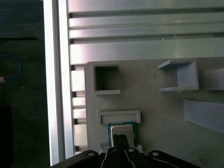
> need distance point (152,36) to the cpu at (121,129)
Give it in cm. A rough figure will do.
About 15 cm.
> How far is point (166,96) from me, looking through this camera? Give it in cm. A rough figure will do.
About 20 cm.
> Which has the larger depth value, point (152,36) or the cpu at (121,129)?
Point (152,36).
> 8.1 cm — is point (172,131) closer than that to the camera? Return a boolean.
False
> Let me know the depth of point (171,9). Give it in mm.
About 213 mm.
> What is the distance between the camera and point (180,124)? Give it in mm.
About 200 mm.
